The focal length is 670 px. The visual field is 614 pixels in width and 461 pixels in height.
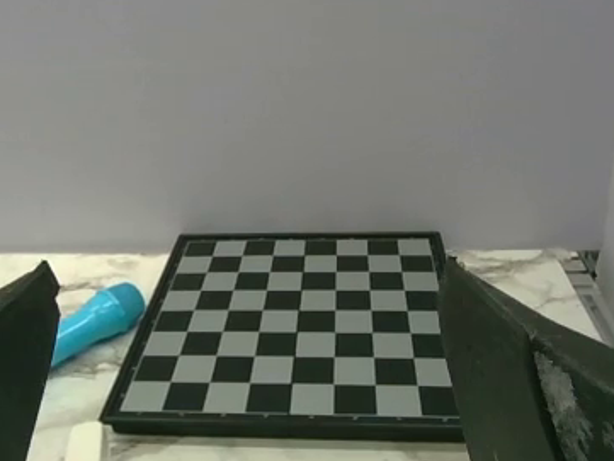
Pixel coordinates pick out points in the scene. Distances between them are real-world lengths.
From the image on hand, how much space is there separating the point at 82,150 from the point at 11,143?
0.087 metres

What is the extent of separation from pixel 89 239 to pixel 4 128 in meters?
0.170

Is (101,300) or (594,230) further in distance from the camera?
(594,230)

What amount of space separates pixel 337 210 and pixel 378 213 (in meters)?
0.049

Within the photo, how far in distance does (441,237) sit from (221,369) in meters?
0.327

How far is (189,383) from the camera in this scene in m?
0.591

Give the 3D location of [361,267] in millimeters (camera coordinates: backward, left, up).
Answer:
(-745, -59, -41)

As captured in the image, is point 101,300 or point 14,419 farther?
point 101,300

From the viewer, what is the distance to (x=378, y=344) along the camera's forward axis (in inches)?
24.74

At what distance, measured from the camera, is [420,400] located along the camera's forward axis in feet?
1.855

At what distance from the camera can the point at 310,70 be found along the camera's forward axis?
720mm

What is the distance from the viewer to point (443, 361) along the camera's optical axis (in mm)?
607

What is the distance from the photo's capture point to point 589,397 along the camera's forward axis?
8.4 centimetres

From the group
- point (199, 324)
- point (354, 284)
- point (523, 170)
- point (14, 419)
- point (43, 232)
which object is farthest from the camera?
point (43, 232)

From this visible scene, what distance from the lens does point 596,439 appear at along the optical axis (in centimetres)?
8.1

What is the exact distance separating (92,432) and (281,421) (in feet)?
0.489

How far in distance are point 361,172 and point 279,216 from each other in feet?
0.372

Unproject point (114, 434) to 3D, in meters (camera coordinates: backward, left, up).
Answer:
(-0.565, 0.163, -0.173)

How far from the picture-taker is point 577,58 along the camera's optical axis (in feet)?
2.307

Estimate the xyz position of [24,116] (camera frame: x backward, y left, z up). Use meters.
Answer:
(-0.758, 0.330, 0.133)

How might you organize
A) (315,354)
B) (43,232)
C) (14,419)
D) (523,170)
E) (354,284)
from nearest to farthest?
(14,419) → (315,354) → (354,284) → (523,170) → (43,232)

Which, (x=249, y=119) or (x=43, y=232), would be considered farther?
(x=43, y=232)

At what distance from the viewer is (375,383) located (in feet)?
1.919
